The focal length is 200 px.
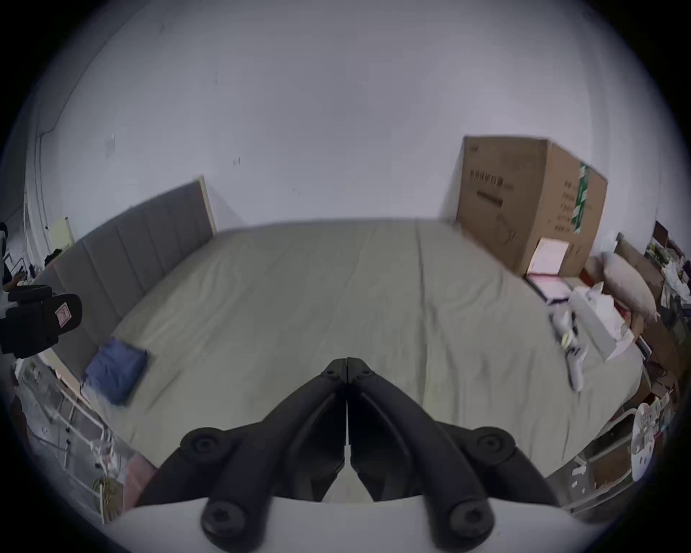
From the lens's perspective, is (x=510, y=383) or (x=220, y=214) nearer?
(x=510, y=383)

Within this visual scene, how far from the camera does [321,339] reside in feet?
1.38

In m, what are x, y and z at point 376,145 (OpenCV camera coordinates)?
(0.156, -0.663, 0.892)

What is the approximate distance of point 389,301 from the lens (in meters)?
0.51

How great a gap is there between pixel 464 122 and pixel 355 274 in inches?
40.31

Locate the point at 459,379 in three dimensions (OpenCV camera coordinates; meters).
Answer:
(0.213, 0.191, 0.314)

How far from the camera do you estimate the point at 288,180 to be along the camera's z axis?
3.294ft

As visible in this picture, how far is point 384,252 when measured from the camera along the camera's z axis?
2.416 feet

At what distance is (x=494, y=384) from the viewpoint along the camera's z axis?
0.29 m

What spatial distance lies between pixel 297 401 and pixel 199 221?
1.27 meters

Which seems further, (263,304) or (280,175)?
(280,175)

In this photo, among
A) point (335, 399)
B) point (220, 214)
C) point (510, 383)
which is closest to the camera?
point (335, 399)

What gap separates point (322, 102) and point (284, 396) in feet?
3.82

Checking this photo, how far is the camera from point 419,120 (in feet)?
2.61

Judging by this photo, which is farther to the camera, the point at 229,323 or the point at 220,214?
the point at 220,214

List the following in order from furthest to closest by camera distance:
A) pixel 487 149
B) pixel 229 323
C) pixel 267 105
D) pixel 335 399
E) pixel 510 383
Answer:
pixel 267 105, pixel 487 149, pixel 229 323, pixel 510 383, pixel 335 399

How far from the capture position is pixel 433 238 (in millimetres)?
838

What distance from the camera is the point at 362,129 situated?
846 mm

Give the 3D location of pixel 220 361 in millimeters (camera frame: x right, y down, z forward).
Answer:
(-272, 184, 366)

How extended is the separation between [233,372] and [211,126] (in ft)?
4.15

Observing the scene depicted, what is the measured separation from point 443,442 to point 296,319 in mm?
460

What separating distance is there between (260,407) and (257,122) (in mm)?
1208

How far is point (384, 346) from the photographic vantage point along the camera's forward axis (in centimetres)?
39.9
